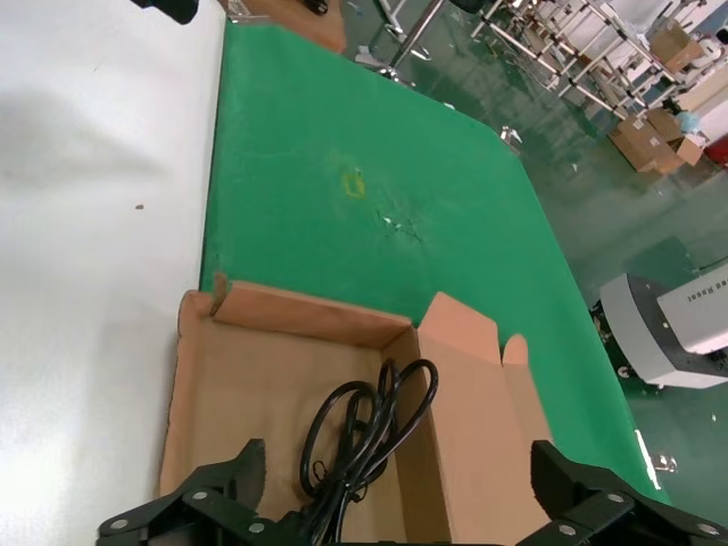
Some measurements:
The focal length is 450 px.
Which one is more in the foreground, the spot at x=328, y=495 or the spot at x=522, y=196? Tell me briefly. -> The spot at x=328, y=495, I think.
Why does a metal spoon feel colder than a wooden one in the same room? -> Metal conducts heat away from your hand faster than wood does.
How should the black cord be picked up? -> Grip the bundle gently around several loops and lift it slowly so it doesn't catch on the box flaps.
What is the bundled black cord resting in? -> An open cardboard box
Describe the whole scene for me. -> An open cardboard box with a coiled black cable in it sits on a work surface that is partly white and partly green. Two black gripper parts reach in from the bottom of the view. Beyond the table is a shiny green floor with a metal-tube rack, more cardboard boxes and a white machine.
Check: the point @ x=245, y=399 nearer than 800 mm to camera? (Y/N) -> Y
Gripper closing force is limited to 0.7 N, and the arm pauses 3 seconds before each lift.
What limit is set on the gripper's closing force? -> 0.7 N
